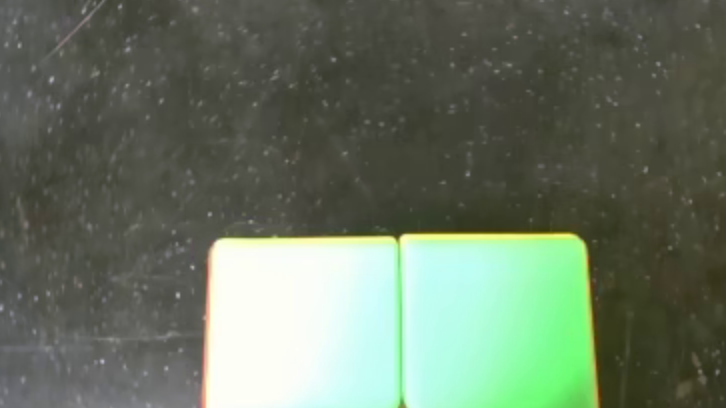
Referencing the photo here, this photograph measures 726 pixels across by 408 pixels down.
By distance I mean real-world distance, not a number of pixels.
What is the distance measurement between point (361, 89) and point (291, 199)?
29 millimetres

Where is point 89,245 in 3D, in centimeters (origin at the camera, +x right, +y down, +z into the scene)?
(-5.7, 0.9, 14.1)

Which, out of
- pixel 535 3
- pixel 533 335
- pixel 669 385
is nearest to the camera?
pixel 533 335

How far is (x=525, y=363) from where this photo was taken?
3.30 inches

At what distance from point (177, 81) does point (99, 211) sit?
0.033 metres

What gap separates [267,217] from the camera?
14.1 cm

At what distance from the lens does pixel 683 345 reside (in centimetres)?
13.4

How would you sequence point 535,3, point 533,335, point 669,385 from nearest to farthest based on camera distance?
point 533,335, point 669,385, point 535,3

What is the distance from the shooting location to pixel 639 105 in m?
0.147

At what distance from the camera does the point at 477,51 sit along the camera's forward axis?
150 mm

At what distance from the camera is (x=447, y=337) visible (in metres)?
0.085

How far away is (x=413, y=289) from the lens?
0.088m

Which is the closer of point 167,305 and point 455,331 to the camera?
point 455,331

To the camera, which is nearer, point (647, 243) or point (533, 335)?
point (533, 335)

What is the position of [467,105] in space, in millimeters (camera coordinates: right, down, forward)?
(23, -22, 147)

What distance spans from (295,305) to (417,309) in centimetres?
1.6

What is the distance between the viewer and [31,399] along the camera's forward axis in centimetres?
13.4

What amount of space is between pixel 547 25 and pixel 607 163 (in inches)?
1.38

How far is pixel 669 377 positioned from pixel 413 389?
78 millimetres

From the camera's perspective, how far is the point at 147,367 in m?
0.134

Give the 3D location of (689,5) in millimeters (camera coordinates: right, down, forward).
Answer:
(77, -47, 153)

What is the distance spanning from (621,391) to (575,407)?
0.191ft
